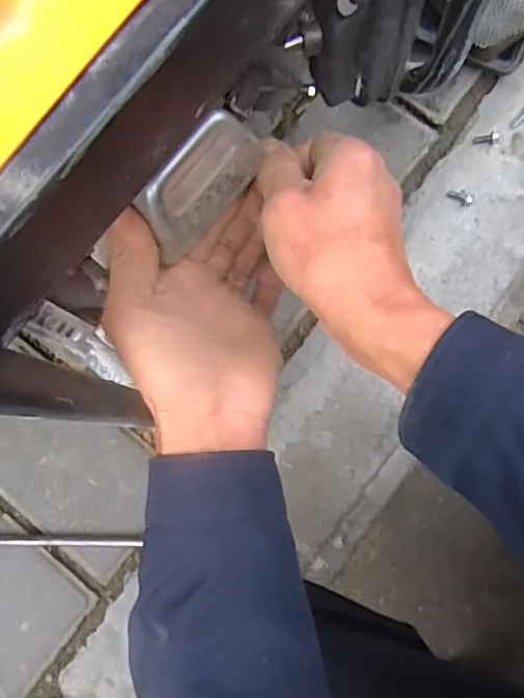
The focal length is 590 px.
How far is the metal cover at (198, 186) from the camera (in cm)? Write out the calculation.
Endpoints: (262, 143), (161, 258)
Actual size ≈ 7.6 cm
Size in pixels = √((262 − 161)² + (258 − 143)²) = 153 px
Distance = focal length × actual size / size in pixels = 590 × 7.6 / 153 = 29.3 cm
